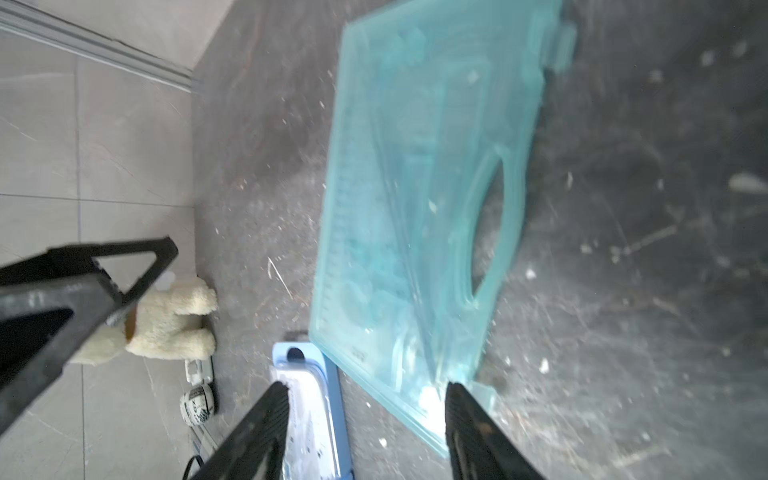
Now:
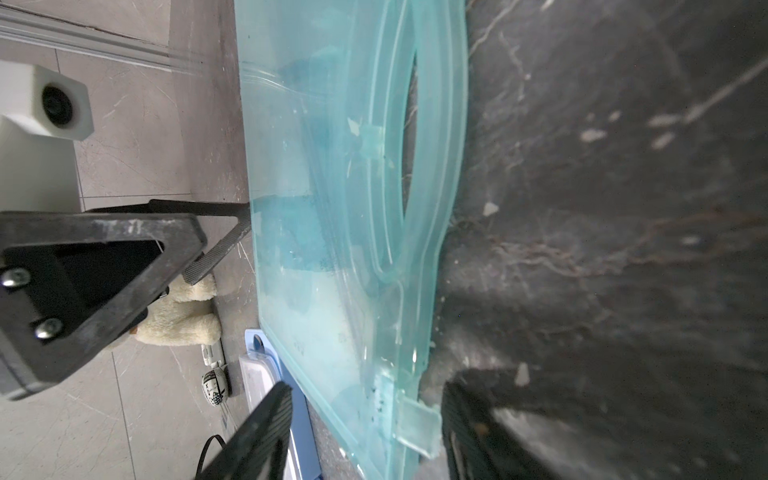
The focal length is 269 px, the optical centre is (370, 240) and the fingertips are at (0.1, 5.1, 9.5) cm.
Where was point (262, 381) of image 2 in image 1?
[299, 388]
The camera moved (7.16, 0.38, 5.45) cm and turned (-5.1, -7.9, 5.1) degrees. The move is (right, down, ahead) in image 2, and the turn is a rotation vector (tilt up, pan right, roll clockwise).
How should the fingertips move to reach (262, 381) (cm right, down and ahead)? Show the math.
Match in image 1: (299, 388)
Lens distortion: small
Corrected for the turn = (299, 388) rotated by (5.1, 7.9, -5.1) degrees = (351, 359)
Disparity in x = 351 - 262 = 89 px
Pixels from centre = 351 - 370 = -19 px
Depth = (focal length × move right - pixels from centre × move ahead) / disparity = (269 × 7.16 - (-19) × 5.45) / 89 = (1926.04 - (-103.55)) / 89 = 2029.59 / 89 = 22.8 cm
Right of the camera ≈ -9.1 cm
Down from the camera ≈ 11.2 cm
Offset = (right, down, depth) - fingertips = (-9.1, 11.2, 22.8) - (0.1, 5.1, 9.5) = (-9.2, 6.1, 13.3) cm
Would closing now pinch that exact spot? no
